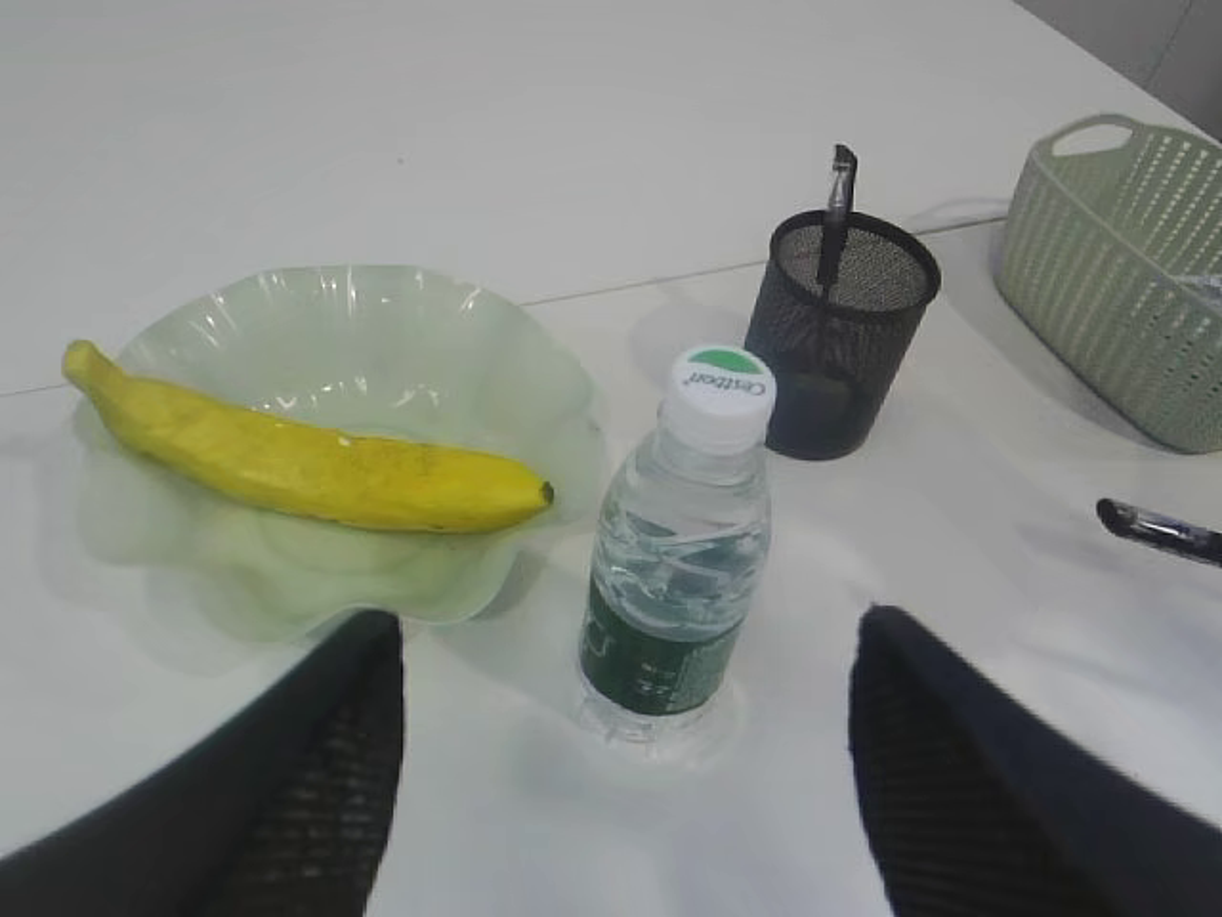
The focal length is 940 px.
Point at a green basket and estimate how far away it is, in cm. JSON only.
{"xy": [1127, 287], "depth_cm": 52.2}
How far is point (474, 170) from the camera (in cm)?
66.4
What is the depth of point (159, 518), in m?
0.39
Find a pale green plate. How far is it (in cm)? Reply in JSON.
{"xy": [365, 316], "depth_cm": 48.6}
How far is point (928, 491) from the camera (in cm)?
50.2
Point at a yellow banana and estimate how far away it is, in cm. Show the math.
Pixel: (308, 465)
Edge pixels: (91, 402), (522, 521)
Apparent size = √((522 - 91)² + (521 - 402)²) = 447 px
Actual size ≈ 17.8 cm
Distance from the camera = focal length · actual size / apparent size = 940 · 17.8 / 447 = 37.4 cm
